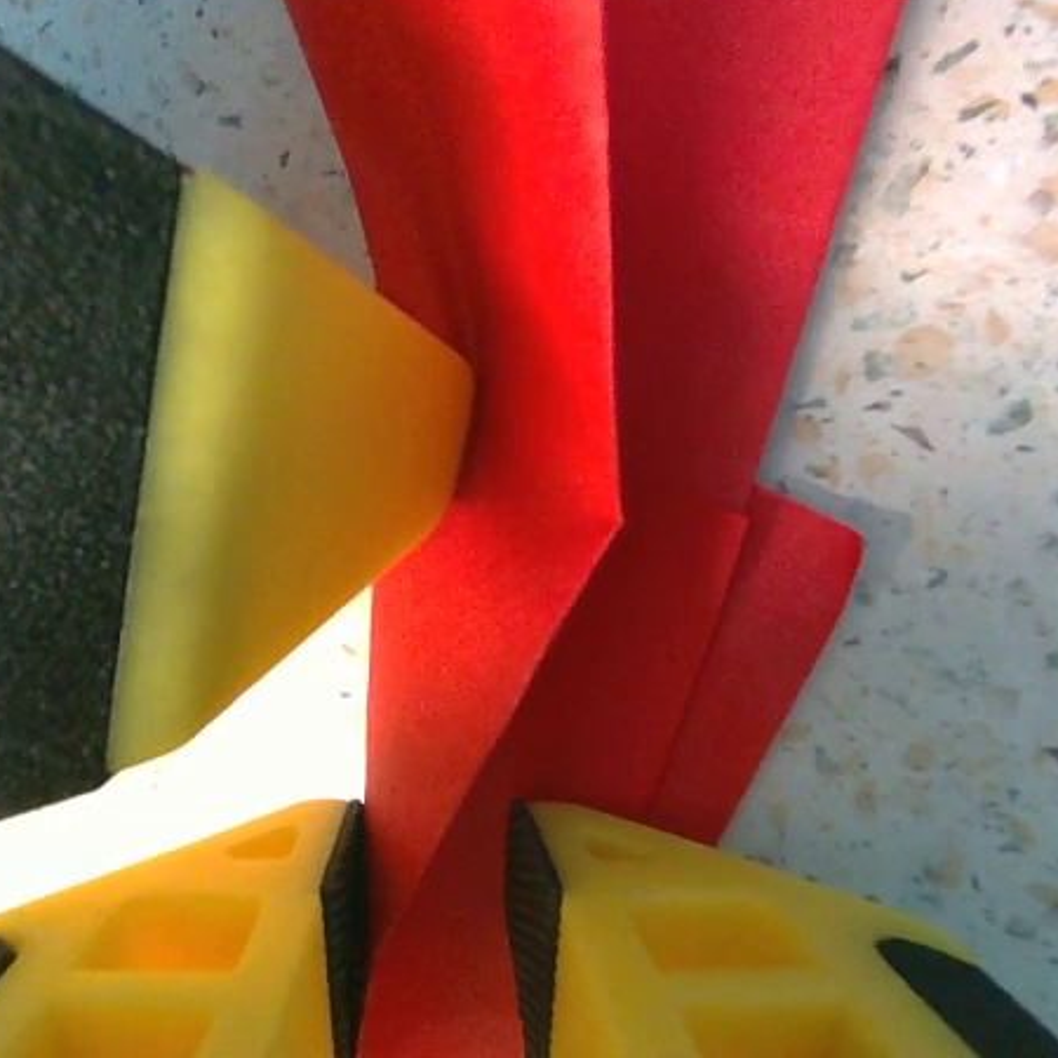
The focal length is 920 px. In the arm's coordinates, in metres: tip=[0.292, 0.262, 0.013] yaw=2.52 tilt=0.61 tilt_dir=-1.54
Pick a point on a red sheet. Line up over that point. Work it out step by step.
Red sheet: at (741, 104)
Going straight down, the gripper lands at: (438, 845)
Offset right in the picture ~ 0.030 m
Offset up in the picture ~ 0.070 m
Picture right, in the arm's axes = (cos(yaw), sin(yaw)) = (cos(2.52), sin(2.52)) = (-0.813, 0.582)
Picture up, in the arm's axes = (-sin(yaw), cos(yaw)) = (-0.582, -0.813)
Move = offset right * picture right + offset up * picture up = 0.030 * (-0.813, 0.582) + 0.070 * (-0.582, -0.813) = (-0.065, -0.039) m
Goal = tip + move = (0.292, 0.262) + (-0.065, -0.039) = (0.227, 0.223) m
Length of the move = sqrt((-0.065)**2 + (-0.039)**2) = 0.076 m
Lined up already (within 0.02 m)? 0.076 >= 0.02, so no
